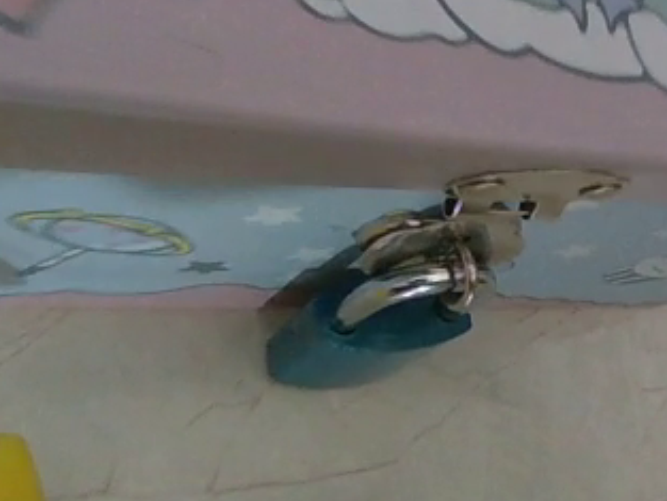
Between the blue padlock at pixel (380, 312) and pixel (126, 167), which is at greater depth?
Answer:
blue padlock at pixel (380, 312)
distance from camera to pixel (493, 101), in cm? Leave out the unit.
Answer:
7.7
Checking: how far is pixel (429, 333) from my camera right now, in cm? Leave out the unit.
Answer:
12.1
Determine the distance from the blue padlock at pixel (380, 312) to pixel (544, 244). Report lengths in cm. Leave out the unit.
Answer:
2.5
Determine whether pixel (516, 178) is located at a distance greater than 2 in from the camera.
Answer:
yes
